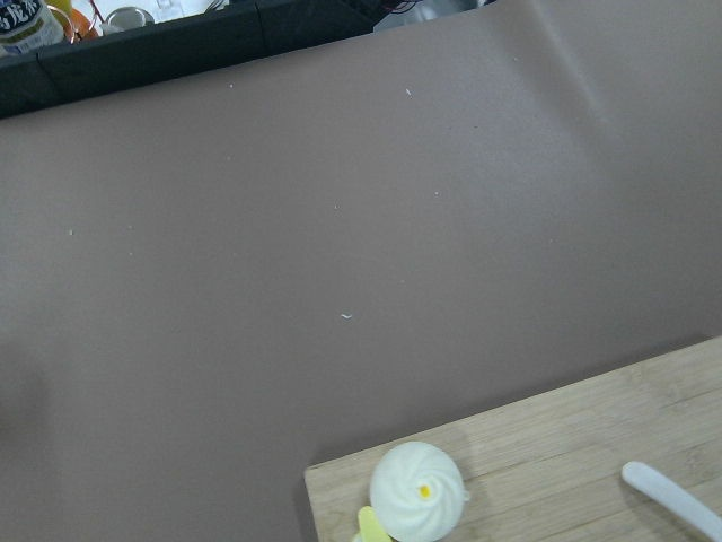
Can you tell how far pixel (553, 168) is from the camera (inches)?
18.0 inches.
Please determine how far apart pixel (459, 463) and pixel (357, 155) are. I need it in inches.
10.3 inches.
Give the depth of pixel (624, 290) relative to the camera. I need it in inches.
16.5 inches.
